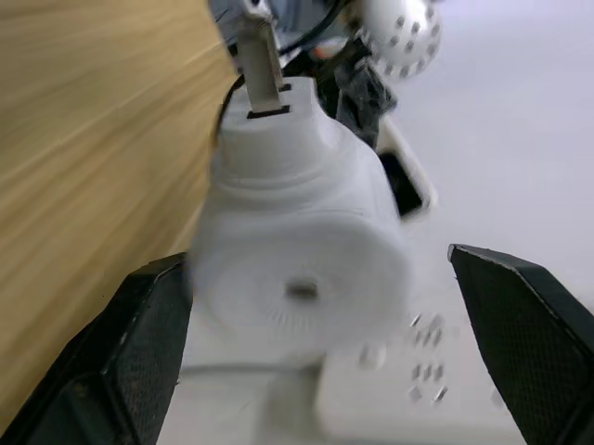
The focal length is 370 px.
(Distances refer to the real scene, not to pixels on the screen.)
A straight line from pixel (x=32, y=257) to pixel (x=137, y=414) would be 24.1 centimeters long.
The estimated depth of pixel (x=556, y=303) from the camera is 6.5 centimeters.
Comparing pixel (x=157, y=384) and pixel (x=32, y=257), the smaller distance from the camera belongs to pixel (x=157, y=384).
